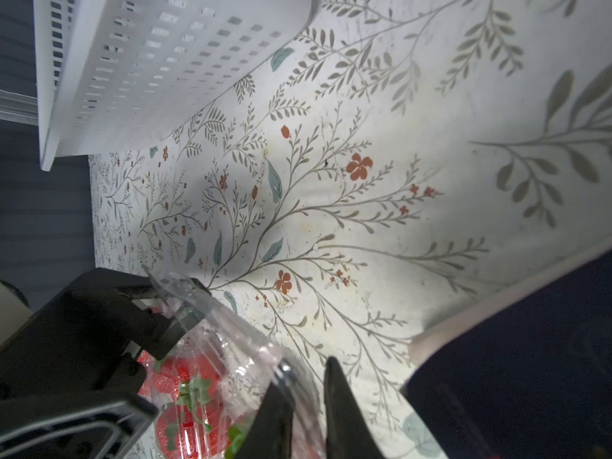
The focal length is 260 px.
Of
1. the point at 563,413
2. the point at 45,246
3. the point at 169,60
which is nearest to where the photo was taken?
the point at 563,413

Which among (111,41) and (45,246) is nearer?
(111,41)

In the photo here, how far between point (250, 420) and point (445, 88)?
9.56 inches

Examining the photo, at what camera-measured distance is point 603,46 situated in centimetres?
7.7

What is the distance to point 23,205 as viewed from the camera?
59.7 cm

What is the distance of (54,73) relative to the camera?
0.285m

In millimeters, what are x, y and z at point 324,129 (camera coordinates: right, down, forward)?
(11, -56, 153)

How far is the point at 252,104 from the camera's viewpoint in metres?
0.199

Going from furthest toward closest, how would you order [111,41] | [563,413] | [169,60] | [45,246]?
[45,246] > [169,60] > [111,41] > [563,413]

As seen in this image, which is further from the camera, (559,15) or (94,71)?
(94,71)

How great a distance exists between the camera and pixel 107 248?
1.840 ft

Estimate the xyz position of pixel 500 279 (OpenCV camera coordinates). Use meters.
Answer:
(0.075, 0.018, 0.098)

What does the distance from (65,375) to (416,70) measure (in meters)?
0.222

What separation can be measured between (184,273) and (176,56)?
0.214m

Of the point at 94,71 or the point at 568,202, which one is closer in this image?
the point at 568,202

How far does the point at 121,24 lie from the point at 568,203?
18.1 cm

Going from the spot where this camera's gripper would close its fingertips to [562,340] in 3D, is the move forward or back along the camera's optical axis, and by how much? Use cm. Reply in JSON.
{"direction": "back", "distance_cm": 2.5}

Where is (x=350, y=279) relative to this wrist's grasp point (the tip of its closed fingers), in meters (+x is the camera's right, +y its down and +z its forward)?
(0.023, -0.023, 0.048)

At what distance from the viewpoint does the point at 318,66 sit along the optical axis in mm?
154

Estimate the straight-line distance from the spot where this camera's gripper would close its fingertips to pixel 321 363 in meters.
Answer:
0.072

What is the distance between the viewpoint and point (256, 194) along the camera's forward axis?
7.88 inches

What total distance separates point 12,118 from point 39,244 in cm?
27.3

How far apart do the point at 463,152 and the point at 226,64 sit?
0.147 m

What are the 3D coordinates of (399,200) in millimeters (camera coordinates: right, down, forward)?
(45, -13, 124)

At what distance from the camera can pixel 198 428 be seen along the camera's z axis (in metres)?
0.213

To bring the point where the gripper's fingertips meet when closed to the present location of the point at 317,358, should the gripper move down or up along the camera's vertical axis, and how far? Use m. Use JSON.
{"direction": "down", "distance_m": 0.027}

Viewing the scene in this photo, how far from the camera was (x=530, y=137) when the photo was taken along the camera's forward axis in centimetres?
9.0
